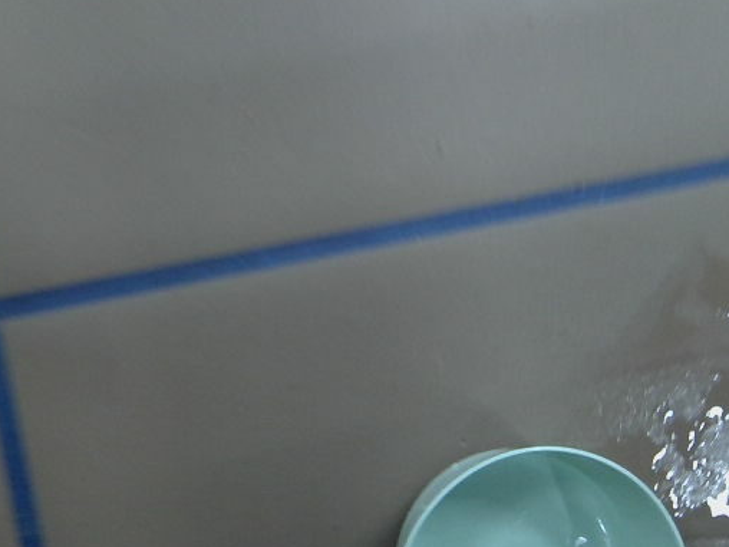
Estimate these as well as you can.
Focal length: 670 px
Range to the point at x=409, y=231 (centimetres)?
Somewhere near 29.6 cm.
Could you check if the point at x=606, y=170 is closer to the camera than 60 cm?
yep
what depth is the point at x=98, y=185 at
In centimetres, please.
It's 27.5 cm away.
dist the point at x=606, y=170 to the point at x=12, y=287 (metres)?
~0.265 m
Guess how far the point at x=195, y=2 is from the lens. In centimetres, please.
I'd estimate 28.2 cm.
